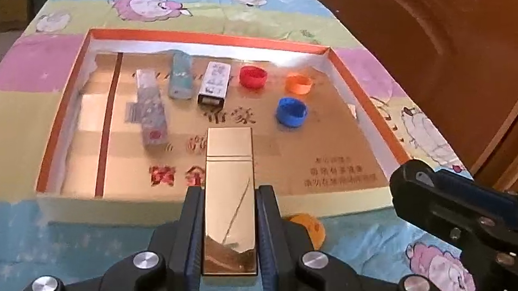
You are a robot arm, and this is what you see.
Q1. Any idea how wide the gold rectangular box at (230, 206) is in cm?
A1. Approx. 1.7 cm

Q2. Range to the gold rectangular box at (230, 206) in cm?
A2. Approx. 11.4 cm

